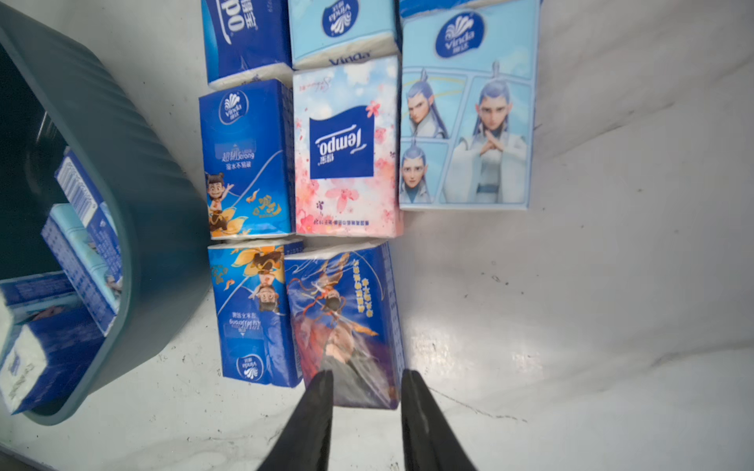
the red-and-purple packet located at [342, 318] horizontal side vs hand = left
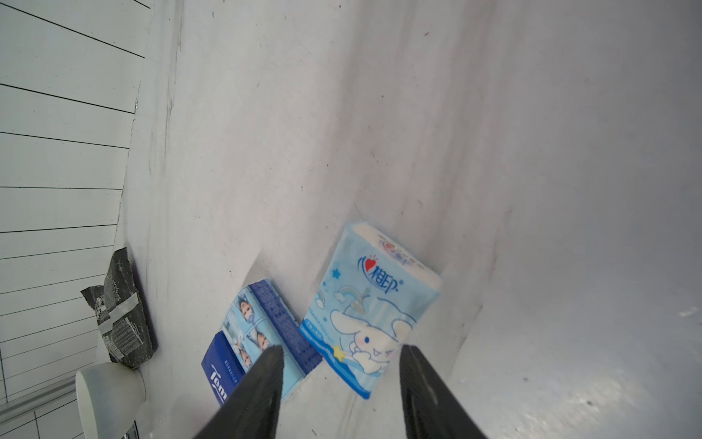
the cartoon packet located at [374, 315] horizontal side vs hand = right
